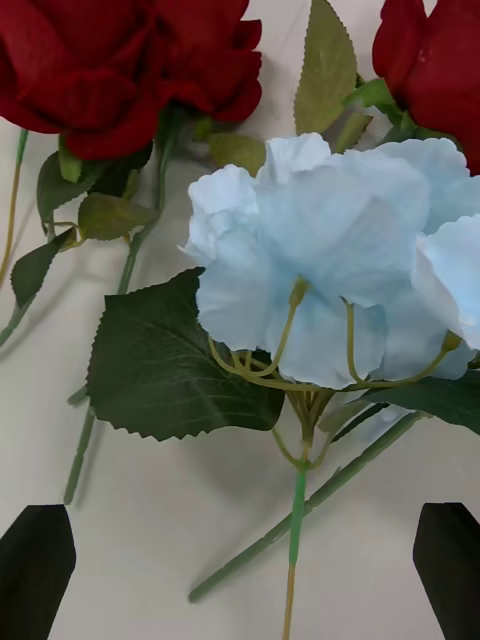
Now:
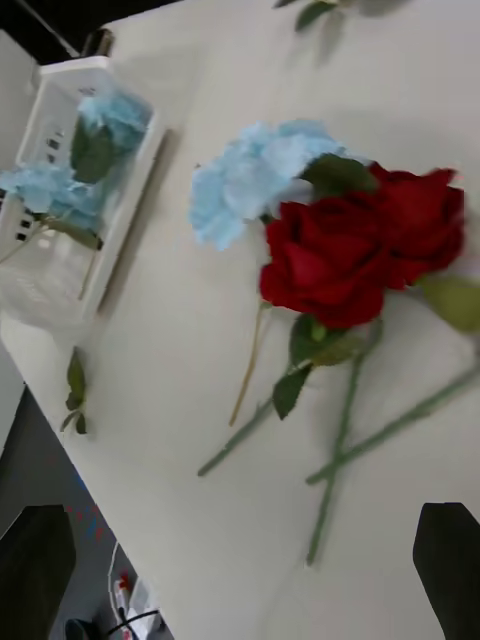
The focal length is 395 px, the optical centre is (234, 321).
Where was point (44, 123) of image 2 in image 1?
out of view
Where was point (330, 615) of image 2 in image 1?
[90, 559]
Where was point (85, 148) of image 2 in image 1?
out of view
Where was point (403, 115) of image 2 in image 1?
out of view
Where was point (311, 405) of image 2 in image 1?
[78, 306]
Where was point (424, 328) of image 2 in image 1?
hidden
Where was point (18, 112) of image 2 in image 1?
out of view
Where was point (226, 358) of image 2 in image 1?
out of view
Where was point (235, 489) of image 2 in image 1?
out of view
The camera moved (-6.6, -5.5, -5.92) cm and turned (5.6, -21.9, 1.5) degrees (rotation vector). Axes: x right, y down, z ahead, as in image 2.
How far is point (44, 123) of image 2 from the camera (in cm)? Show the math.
Same point in image 1: out of view, so can't triangulate
Estimated depth ~ 67.1 cm
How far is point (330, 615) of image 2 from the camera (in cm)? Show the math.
Same point in image 1: (90, 559)
Lens distortion: too large to triangulate
Estimated depth ~ 30.1 cm
